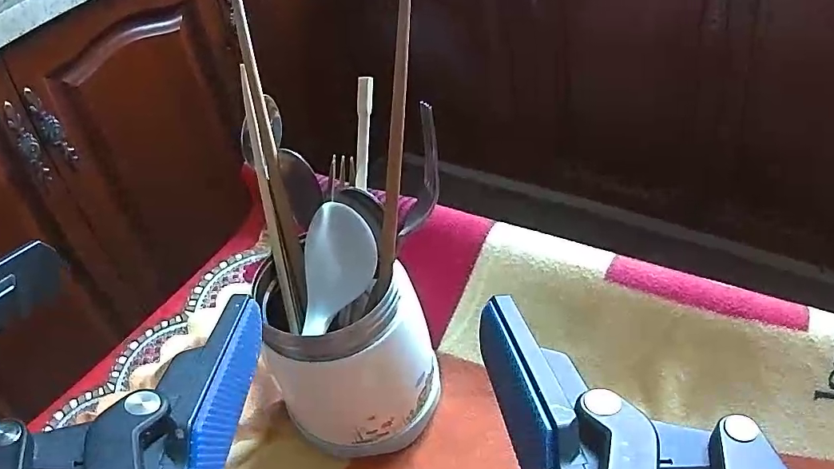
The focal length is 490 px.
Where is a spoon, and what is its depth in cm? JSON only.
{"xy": [339, 240], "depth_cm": 26.1}
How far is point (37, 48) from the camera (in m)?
0.593
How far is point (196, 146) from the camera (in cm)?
88.3
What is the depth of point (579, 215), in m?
1.099
